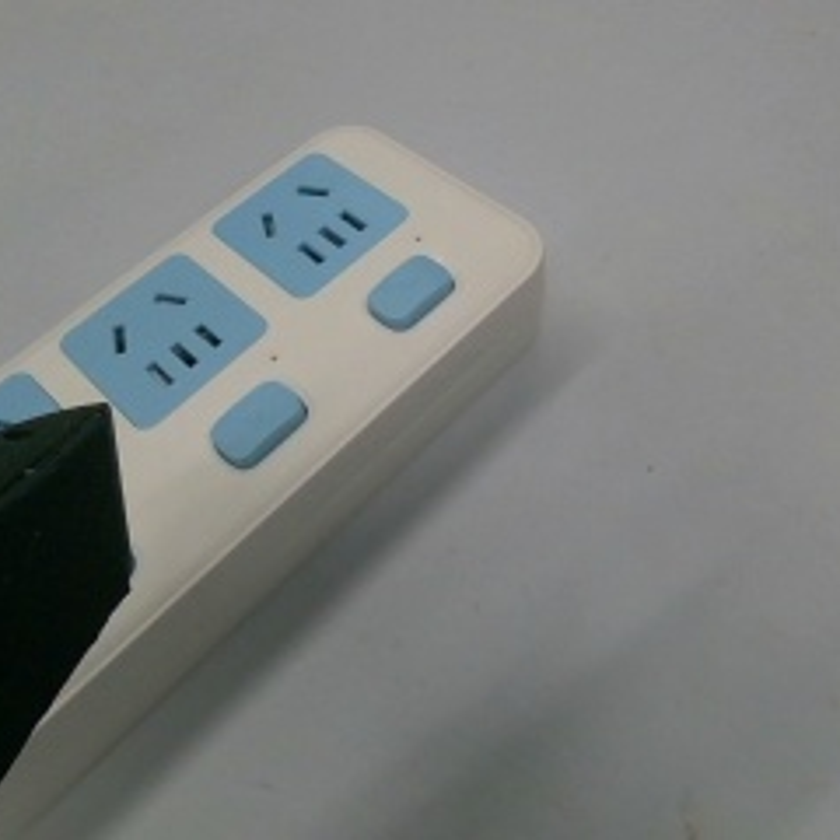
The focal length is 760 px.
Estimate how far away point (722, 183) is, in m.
0.207
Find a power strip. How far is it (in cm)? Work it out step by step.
Position in the image: (299, 337)
Edge pixels: (44, 339), (274, 579)
Size in pixels = sqrt((274 - 44)**2 + (579 - 339)**2) = 332 px
Actual size ~ 7.2 cm
Depth = focal length * actual size / size in pixels = 760 * 7.2 / 332 = 16.5 cm
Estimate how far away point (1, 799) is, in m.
0.128
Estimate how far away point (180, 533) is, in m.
0.137
